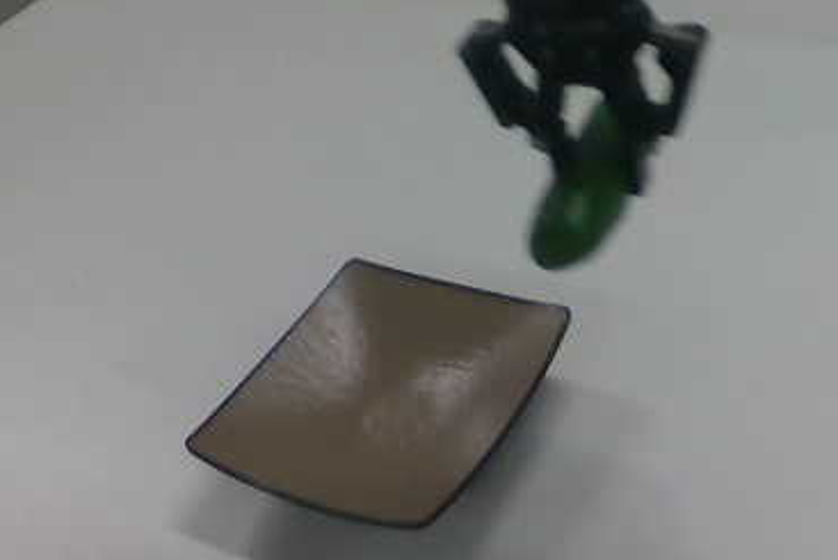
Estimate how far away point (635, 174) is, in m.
0.767
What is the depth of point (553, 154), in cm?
77.8
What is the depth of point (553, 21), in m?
0.696
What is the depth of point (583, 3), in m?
0.690
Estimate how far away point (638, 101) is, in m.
0.763
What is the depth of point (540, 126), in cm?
76.9
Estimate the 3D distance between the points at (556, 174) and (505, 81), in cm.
6.2
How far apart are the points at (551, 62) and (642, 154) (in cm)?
7.7
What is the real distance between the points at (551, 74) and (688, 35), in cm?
7.6
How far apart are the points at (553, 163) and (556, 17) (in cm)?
11.7
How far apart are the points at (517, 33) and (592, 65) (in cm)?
4.6
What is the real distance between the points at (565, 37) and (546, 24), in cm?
3.5
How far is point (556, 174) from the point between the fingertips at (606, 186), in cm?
3.0
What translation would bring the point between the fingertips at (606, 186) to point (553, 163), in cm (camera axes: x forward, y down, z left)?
-1.1, -1.4, 3.0
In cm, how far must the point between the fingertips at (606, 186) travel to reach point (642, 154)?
4.0
